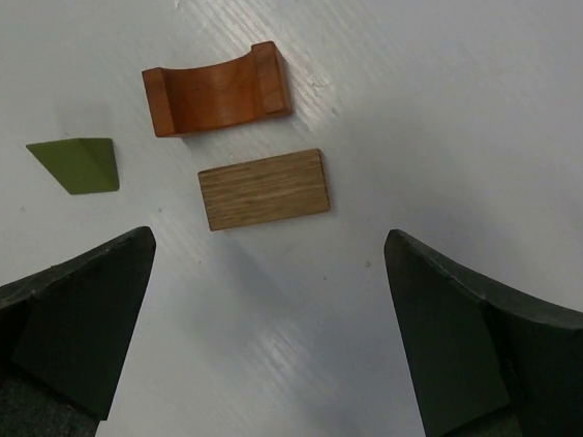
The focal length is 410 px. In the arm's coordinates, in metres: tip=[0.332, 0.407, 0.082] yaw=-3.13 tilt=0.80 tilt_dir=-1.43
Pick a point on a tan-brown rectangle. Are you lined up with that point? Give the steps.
Tan-brown rectangle: pixel (277, 188)
Spot straight below the gripper: (283, 220)
Offset right in the image ~ -0.002 m
Offset up in the image ~ 0.015 m
Image right, in the arm's axes = (cos(yaw), sin(yaw)) = (cos(-3.13), sin(-3.13)) = (-1.000, -0.012)
Image up, in the arm's axes = (-sin(yaw), cos(yaw)) = (0.012, -1.000)
Move = offset right * image right + offset up * image up = -0.002 * (-1.000, -0.012) + 0.015 * (0.012, -1.000) = (0.002, -0.015) m
New position = tip + move = (0.332, 0.407) + (0.002, -0.015) = (0.334, 0.392) m
Distance to move = sqrt(0.002**2 + (-0.015)**2) = 0.015 m
Lined up (within 0.02 m)? 0.015 < 0.02, so yes
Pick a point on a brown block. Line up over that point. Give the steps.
Brown block: pixel (243, 90)
Spot straight below the gripper: (283, 220)
Offset right in the image ~ -0.017 m
Offset up in the image ~ 0.060 m
Image right, in the arm's axes = (cos(yaw), sin(yaw)) = (cos(-3.13), sin(-3.13)) = (-1.000, -0.012)
Image up, in the arm's axes = (-sin(yaw), cos(yaw)) = (0.012, -1.000)
Move = offset right * image right + offset up * image up = -0.017 * (-1.000, -0.012) + 0.060 * (0.012, -1.000) = (0.018, -0.060) m
New position = tip + move = (0.332, 0.407) + (0.018, -0.060) = (0.350, 0.347) m
Distance to move = sqrt(0.018**2 + (-0.060)**2) = 0.063 m
Lined up before moving (within 0.02 m)? 0.063 >= 0.02, so no
